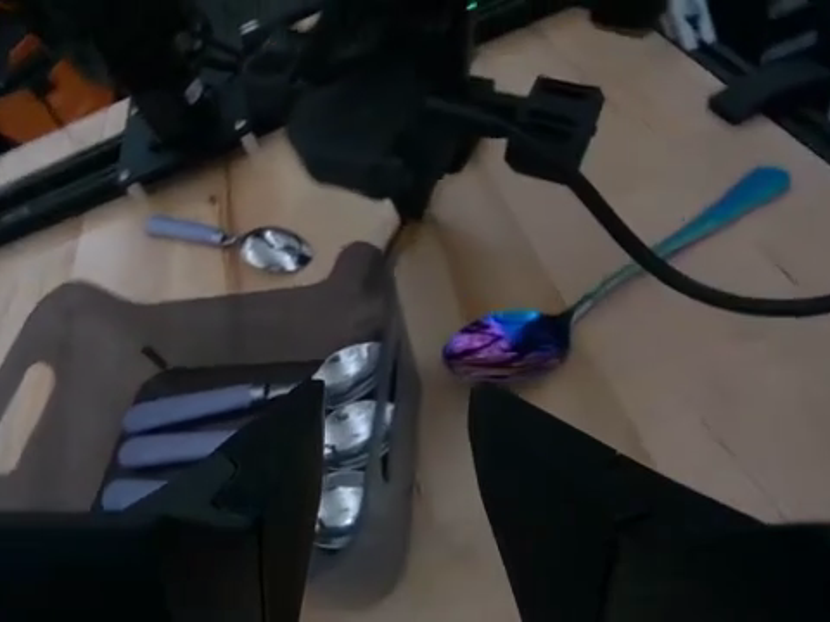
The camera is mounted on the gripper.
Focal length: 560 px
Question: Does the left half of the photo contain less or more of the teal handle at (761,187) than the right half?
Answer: less

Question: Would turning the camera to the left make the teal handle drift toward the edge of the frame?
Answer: yes

